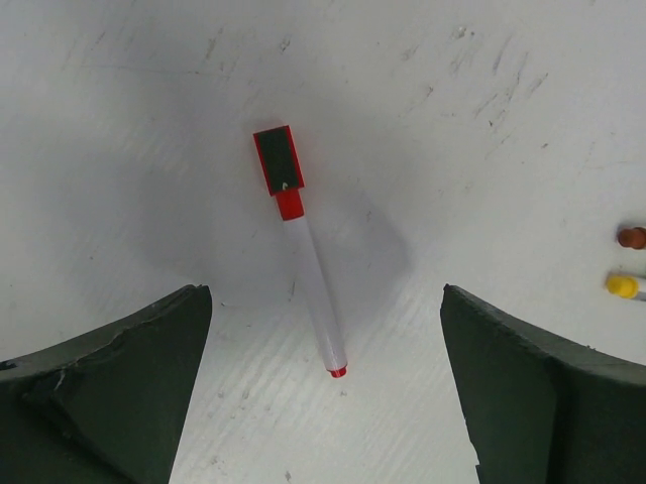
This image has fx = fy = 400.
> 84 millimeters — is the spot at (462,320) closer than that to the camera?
No.
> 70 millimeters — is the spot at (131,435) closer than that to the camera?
No.
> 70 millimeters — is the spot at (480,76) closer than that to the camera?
No.
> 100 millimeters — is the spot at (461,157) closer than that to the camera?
No.
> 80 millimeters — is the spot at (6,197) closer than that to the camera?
No.
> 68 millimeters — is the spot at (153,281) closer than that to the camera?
No.
